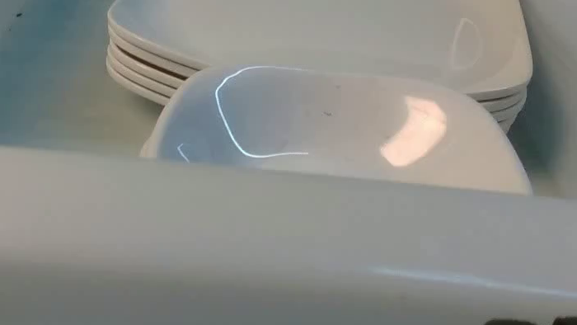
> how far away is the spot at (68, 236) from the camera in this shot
122 mm
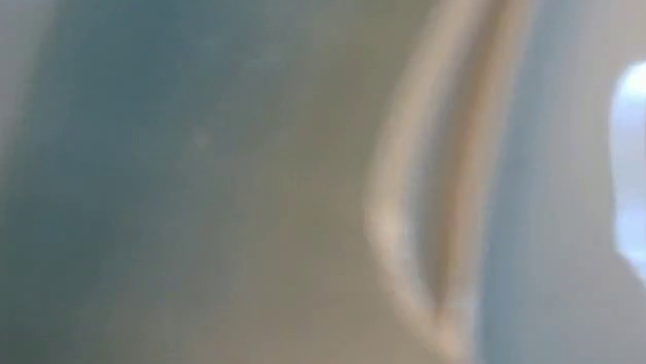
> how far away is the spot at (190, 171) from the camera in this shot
225 mm
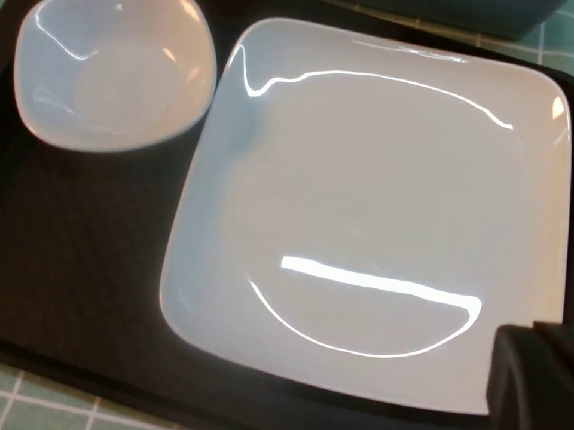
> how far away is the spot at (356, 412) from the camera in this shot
315 mm
